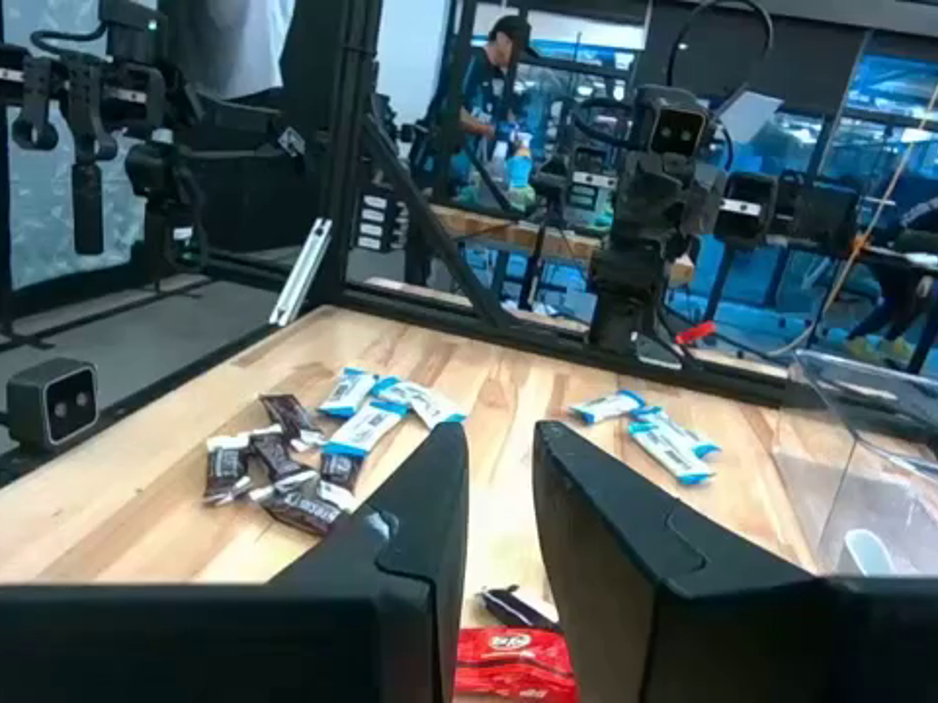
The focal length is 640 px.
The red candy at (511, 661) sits 8.7 inches from the gripper's fingertips.
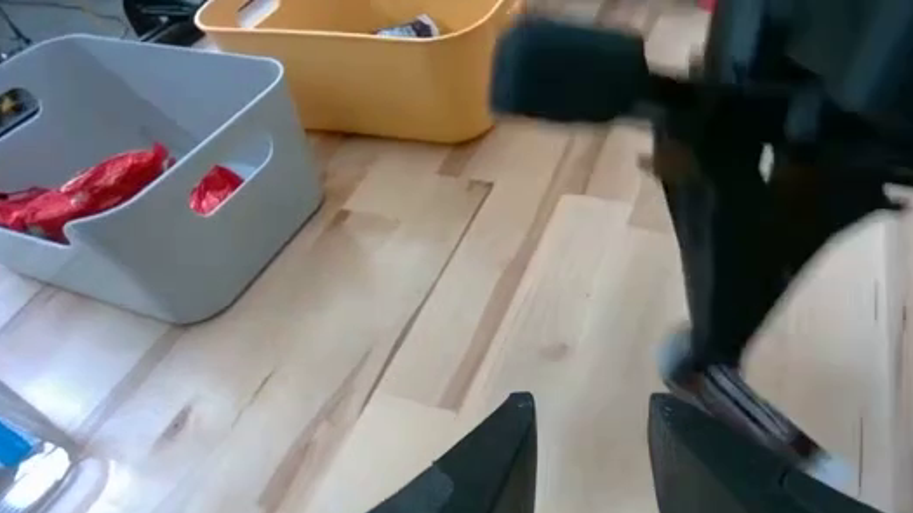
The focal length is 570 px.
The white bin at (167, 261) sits 9.8 inches from the gripper's fingertips.
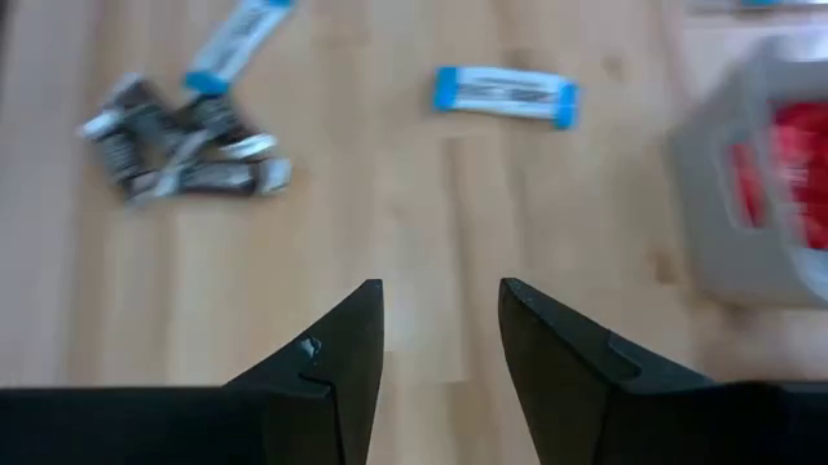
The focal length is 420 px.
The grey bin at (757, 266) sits 7.2 inches from the gripper's fingertips.
